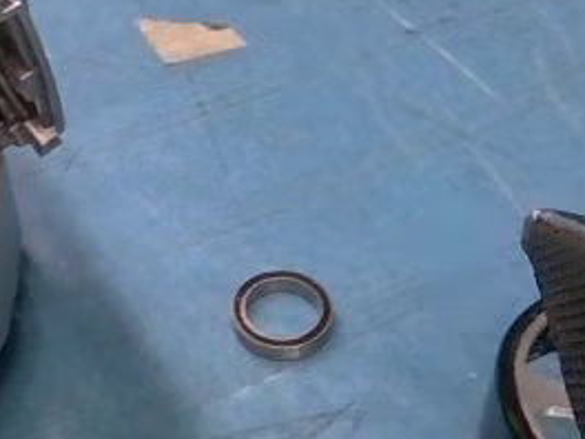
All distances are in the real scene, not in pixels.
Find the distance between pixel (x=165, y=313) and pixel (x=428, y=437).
5.7 centimeters.
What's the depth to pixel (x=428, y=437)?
16.7 centimeters.
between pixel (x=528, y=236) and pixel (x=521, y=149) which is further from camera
Pixel (x=521, y=149).
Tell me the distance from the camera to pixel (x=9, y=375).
17.1 centimeters.
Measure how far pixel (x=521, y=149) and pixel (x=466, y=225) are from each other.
3.1 centimeters.
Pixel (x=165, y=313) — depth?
18.5 centimeters.
